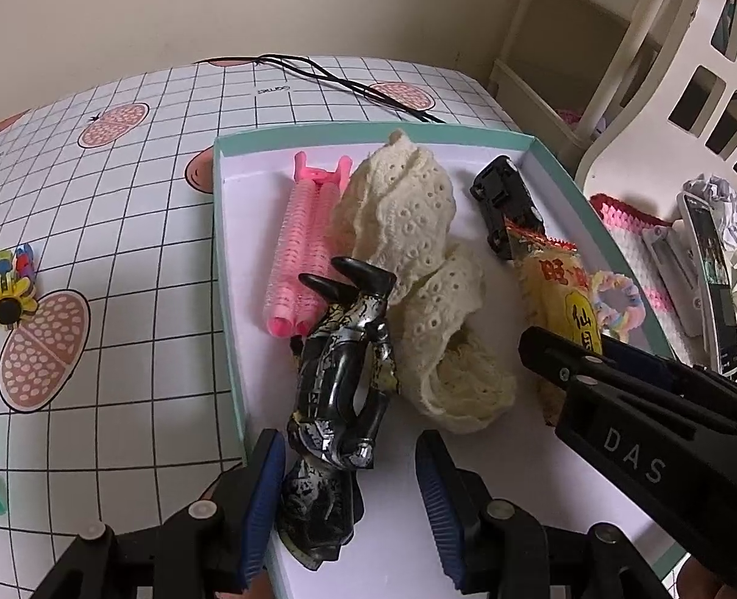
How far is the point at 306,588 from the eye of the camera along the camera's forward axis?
0.108 metres

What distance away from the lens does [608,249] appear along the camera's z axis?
210 mm

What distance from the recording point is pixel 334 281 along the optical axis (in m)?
0.141

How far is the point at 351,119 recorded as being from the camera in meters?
0.277

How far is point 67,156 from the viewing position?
216 millimetres

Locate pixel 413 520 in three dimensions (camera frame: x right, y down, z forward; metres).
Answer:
(0.019, 0.087, 0.130)

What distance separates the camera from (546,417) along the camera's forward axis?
0.515 ft

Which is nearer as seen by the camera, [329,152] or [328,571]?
[328,571]

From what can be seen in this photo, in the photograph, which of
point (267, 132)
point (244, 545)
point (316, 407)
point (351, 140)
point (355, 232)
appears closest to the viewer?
point (244, 545)

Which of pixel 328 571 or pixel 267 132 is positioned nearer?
pixel 328 571

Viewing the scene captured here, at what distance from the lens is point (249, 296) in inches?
6.72

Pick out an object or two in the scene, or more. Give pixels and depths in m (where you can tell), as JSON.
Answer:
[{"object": "table", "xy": [117, 169], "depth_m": 0.212}, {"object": "flower toy", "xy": [7, 294]}, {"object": "black cord", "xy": [336, 79]}, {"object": "white tray", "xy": [553, 167], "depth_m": 0.243}]

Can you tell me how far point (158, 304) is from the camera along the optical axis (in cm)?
16.3

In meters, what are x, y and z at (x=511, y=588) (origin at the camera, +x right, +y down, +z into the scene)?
(0.026, 0.050, 0.048)

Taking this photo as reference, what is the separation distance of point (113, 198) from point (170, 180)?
0.040 meters

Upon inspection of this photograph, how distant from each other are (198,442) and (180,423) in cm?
1.2

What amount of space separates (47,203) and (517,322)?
318mm

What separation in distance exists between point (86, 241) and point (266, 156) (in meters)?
0.122
